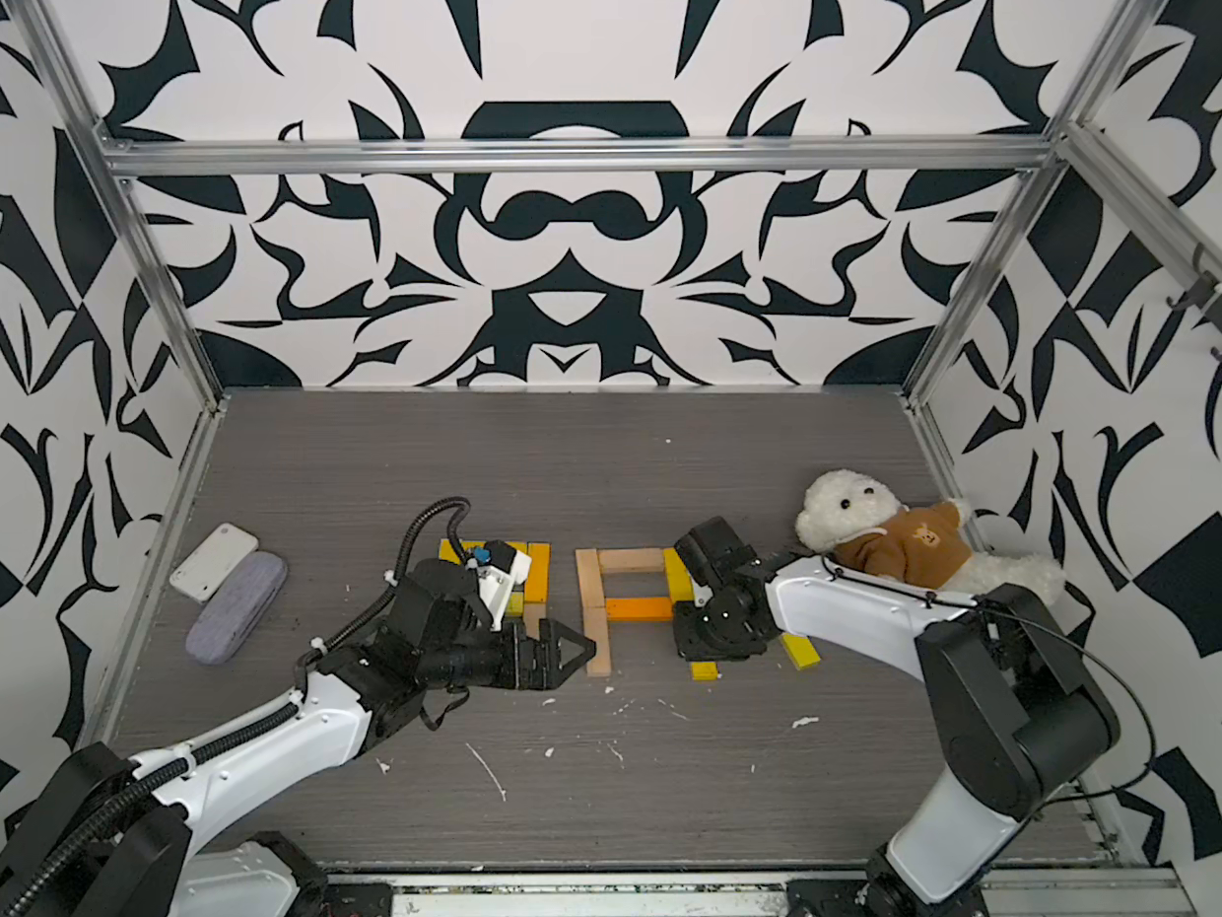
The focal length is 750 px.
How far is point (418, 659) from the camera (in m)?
0.648
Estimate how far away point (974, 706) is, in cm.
47.6
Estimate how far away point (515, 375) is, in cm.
125.6
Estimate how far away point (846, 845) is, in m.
0.808
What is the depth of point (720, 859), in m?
0.800
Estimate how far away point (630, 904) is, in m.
0.775
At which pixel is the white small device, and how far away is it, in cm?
(204, 573), 98.6 cm
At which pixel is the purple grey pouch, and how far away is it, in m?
(224, 622), 0.934 m
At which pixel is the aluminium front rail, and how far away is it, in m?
(1156, 913), 0.781 m
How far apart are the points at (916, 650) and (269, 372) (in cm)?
105.0
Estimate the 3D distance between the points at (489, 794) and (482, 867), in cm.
7.3
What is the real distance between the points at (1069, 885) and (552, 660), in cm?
61.5
